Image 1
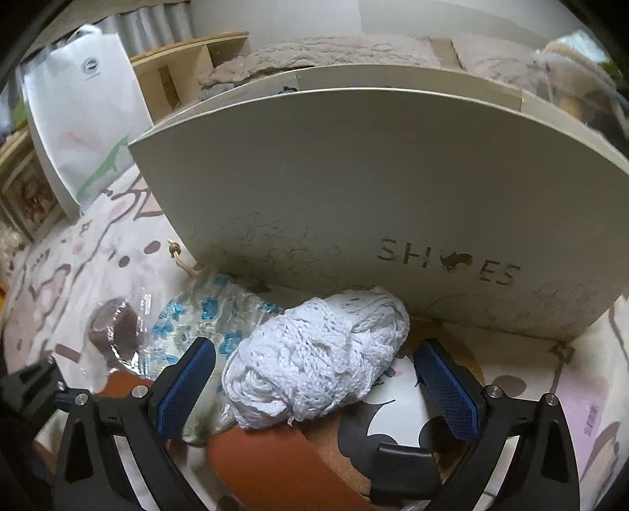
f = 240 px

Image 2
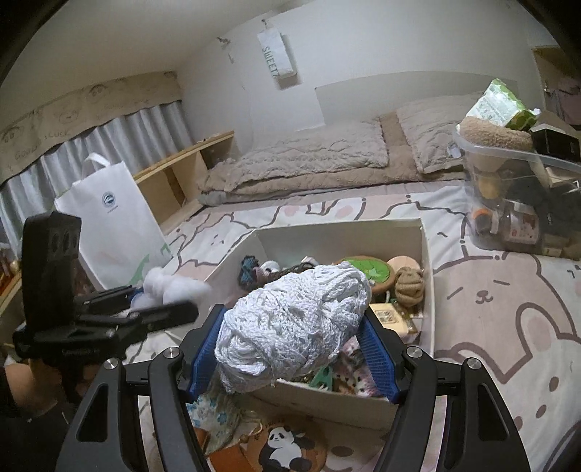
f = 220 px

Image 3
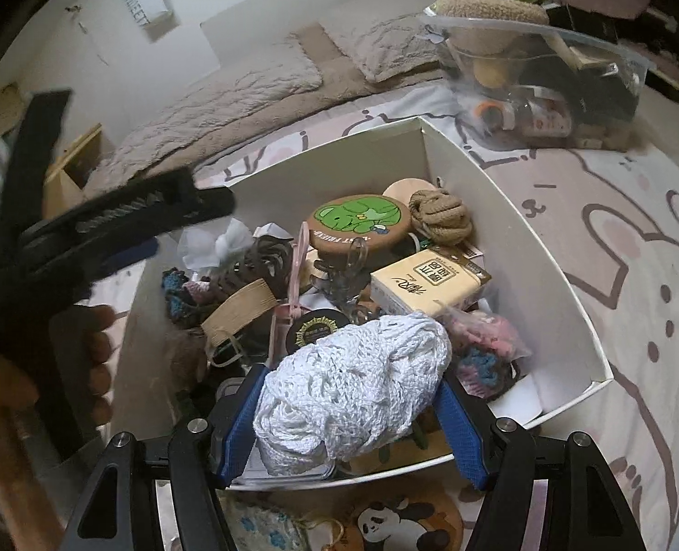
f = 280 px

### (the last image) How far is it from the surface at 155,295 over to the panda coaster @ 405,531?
A straight line from the surface at 155,295 to the panda coaster @ 405,531 would be 30.4 centimetres long.

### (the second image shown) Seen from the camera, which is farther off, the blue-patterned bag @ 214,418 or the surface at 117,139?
Comparing the blue-patterned bag @ 214,418 with the surface at 117,139, the object at greater depth is the surface at 117,139.

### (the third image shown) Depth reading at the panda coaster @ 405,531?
The depth of the panda coaster @ 405,531 is 13.4 centimetres.

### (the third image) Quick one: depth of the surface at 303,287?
The distance from the camera to the surface at 303,287 comes out to 24.9 centimetres.

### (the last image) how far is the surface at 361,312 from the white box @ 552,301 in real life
The white box @ 552,301 and the surface at 361,312 sit about 12.5 centimetres from each other.

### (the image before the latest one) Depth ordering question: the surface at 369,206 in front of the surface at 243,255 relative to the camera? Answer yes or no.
No

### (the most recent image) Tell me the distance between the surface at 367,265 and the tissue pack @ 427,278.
The actual distance between the surface at 367,265 and the tissue pack @ 427,278 is close to 5.0 centimetres.

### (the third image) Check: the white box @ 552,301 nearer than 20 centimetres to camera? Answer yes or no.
Yes

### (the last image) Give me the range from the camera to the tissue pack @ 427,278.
The distance between the lens and the tissue pack @ 427,278 is 18.2 centimetres.

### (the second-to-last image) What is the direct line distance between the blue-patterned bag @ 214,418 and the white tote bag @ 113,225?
The blue-patterned bag @ 214,418 and the white tote bag @ 113,225 are 52.6 centimetres apart.

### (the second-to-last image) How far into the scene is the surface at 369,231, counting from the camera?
The distance between the lens and the surface at 369,231 is 33.5 centimetres.

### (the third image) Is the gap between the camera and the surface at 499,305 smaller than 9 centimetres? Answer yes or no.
No

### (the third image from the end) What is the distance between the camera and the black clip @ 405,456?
The black clip @ 405,456 has a depth from the camera of 6.6 centimetres.

